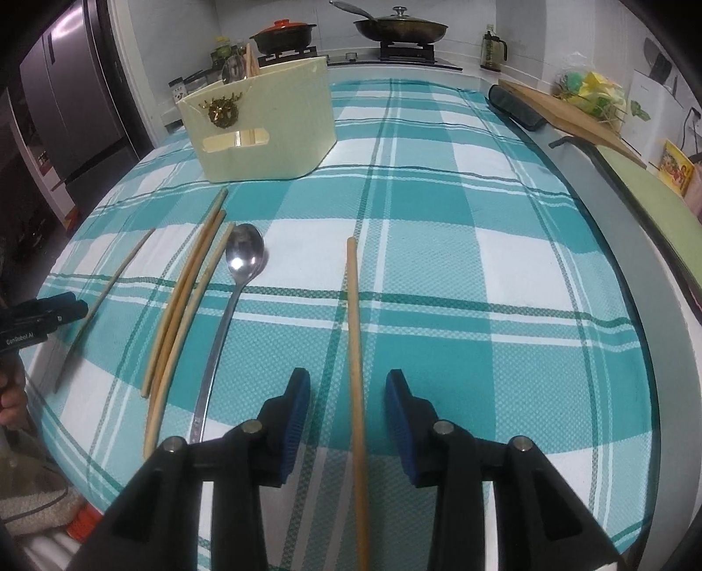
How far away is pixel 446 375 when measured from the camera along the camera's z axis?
139mm

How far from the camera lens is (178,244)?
0.230 m

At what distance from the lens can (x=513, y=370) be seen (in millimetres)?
134

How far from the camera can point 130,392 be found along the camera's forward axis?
146 mm

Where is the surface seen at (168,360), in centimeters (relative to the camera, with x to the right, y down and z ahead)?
(-12.3, 3.9, 15.4)

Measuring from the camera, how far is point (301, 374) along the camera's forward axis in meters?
0.119

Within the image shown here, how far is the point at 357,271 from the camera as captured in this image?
0.610 ft

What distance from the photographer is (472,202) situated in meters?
0.220

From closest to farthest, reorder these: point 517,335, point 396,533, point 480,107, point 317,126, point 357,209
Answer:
1. point 396,533
2. point 517,335
3. point 357,209
4. point 317,126
5. point 480,107

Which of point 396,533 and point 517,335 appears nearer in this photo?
point 396,533

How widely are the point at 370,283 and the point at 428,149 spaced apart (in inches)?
8.81

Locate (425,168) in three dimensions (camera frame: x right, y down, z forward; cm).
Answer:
(8.5, -14.6, 25.8)

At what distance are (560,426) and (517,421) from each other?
3.3 centimetres

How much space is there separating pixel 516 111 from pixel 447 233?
14.62 inches

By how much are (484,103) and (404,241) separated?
1.878ft

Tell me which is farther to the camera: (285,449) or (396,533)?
(396,533)

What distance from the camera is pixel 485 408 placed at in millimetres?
125

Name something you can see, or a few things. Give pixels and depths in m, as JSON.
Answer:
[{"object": "metal spoon", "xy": [239, 272], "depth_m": 0.188}, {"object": "cream utensil holder", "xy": [259, 128], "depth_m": 0.217}]
